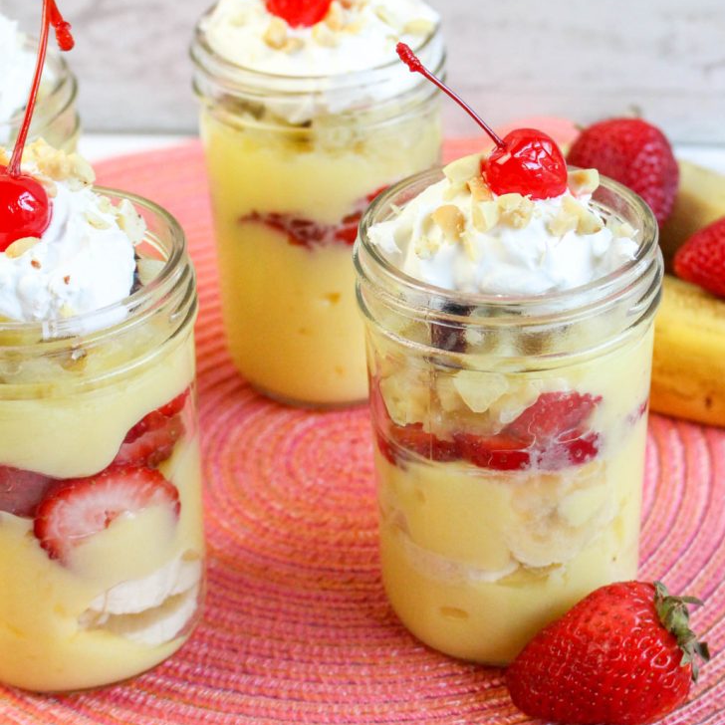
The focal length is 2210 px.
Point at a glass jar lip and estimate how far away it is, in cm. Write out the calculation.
Location: (509, 300)
Opposite edges: (357, 249), (647, 266)
Apparent span = √((647 − 357)² + (266 − 249)²) = 290 px
Physical span ≈ 6.7 cm
Distance from the camera = focal length × physical span / apparent span = 2210 × 6.7 / 290 = 51.1 cm
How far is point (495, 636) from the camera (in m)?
0.543
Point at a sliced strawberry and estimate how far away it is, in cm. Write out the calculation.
Location: (98, 505)
Opposite edges: (35, 529), (166, 479)
Apparent span = √((166 − 35)² + (529 − 479)²) = 140 px
Physical span ≈ 3.3 cm
Distance from the camera = focal length × physical span / apparent span = 2210 × 3.3 / 140 = 52.1 cm
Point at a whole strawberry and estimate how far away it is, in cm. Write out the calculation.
Location: (610, 658)
Opposite edges: (510, 694), (692, 631)
Apparent span = √((692 − 510)² + (694 − 631)²) = 193 px
Physical span ≈ 4.5 cm
Distance from the camera = focal length × physical span / apparent span = 2210 × 4.5 / 193 = 51.5 cm
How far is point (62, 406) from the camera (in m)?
0.503
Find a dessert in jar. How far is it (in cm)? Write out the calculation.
Location: (508, 388)
Opposite edges: (493, 660), (517, 129)
Apparent span = √((517 − 493)² + (660 − 129)²) = 532 px
Physical span ≈ 12.4 cm
Distance from the camera = focal length × physical span / apparent span = 2210 × 12.4 / 532 = 51.5 cm
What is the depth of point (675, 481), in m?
0.621
